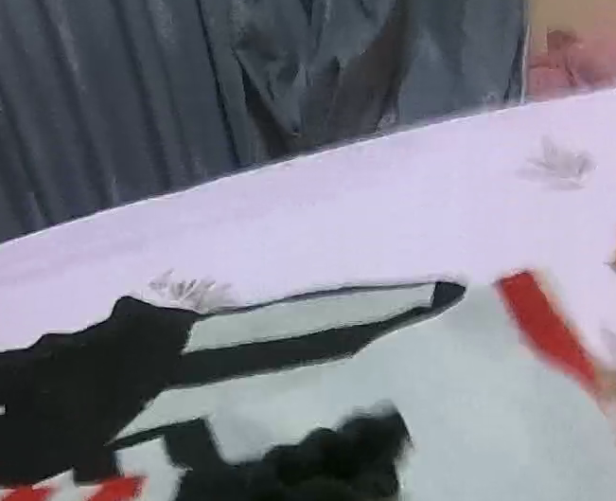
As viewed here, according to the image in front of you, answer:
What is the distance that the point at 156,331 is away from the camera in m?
0.319

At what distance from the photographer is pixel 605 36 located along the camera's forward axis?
1545mm

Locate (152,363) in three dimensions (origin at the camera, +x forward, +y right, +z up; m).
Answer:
(0.299, -0.067, -0.048)

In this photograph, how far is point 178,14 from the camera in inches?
53.93

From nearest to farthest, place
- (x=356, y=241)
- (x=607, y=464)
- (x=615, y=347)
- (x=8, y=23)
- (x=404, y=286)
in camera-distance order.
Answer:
(x=607, y=464), (x=615, y=347), (x=404, y=286), (x=356, y=241), (x=8, y=23)

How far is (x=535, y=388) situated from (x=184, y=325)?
0.527 ft

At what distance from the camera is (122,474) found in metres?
0.242

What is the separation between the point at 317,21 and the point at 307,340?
1183mm

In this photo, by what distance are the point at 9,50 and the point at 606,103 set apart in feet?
4.011

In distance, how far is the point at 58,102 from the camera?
139.8 cm

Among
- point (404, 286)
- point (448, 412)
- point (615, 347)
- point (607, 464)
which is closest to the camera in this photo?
point (607, 464)

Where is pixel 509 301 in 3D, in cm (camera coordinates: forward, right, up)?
(27.8, 8.2, -1.8)

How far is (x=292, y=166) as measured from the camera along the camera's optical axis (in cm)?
47.7

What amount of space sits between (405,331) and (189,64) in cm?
124.1

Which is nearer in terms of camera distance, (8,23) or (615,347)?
(615,347)

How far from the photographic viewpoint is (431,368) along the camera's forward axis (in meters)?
0.260

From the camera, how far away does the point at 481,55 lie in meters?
1.356

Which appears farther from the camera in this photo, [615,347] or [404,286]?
[404,286]

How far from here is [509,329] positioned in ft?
0.878

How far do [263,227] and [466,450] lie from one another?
0.709ft

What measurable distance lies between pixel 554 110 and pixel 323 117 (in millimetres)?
953

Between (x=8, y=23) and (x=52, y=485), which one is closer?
(x=52, y=485)

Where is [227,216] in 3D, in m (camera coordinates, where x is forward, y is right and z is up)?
(0.431, -0.049, 0.021)
